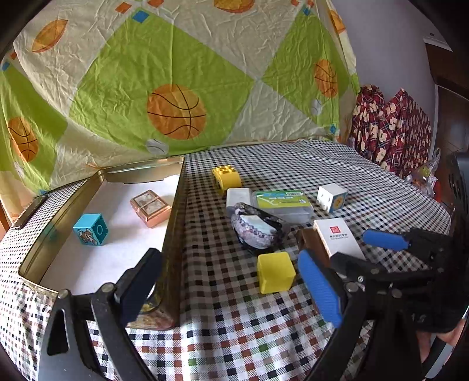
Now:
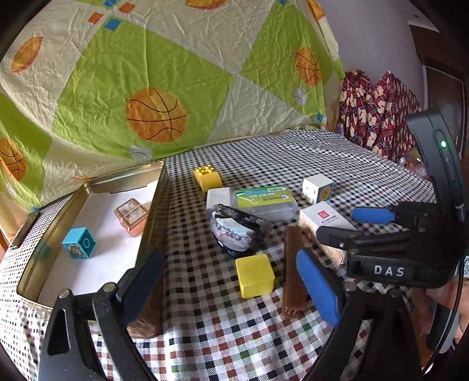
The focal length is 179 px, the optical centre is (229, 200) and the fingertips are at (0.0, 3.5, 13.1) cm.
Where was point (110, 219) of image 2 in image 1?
[125, 208]
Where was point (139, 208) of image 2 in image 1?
[157, 200]
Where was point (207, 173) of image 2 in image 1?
[228, 172]
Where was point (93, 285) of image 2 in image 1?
[104, 274]
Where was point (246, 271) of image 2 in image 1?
[268, 267]
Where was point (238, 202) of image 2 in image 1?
[259, 203]
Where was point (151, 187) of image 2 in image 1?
[169, 181]
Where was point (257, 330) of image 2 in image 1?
[275, 324]
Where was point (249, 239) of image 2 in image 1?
[271, 237]
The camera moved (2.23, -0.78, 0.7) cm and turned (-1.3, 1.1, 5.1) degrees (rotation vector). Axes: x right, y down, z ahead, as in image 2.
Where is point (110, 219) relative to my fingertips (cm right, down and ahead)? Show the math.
Match in image 1: (125, 208)
Lens distortion: too large to triangulate
Depth by eye ≈ 25.1 cm
Right of the camera ≈ -19.7 cm
Down from the camera ≈ 3.1 cm
From the fingertips = (right, down, depth) - fingertips = (-19.7, 3.1, 25.1) - (0.0, 3.5, 13.1) = (-19.7, -0.4, 12.0) cm
Would closing now pinch that exact spot? no
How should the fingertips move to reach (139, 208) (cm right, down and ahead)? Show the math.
Match in image 1: (157, 200)
Lens distortion: too large to triangulate
Depth by eye ≈ 23.6 cm
Right of the camera ≈ -13.0 cm
Down from the camera ≈ 1.2 cm
From the fingertips = (right, down, depth) - fingertips = (-13.0, 1.2, 23.6) - (0.0, 3.5, 13.1) = (-13.0, -2.3, 10.5) cm
Would closing now pinch that exact spot? no
